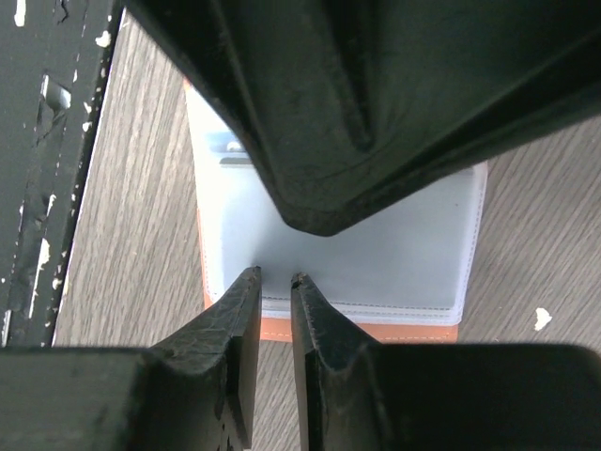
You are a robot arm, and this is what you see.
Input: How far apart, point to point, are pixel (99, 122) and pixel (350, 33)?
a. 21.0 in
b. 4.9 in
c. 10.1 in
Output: b
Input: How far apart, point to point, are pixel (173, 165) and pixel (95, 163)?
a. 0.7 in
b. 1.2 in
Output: b
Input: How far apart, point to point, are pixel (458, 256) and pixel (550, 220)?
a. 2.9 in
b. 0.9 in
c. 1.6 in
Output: c
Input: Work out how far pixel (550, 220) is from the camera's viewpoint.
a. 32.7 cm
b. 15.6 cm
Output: b
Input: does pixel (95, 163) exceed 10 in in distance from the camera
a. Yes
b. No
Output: b
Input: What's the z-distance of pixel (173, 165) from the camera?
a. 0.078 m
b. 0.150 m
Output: b
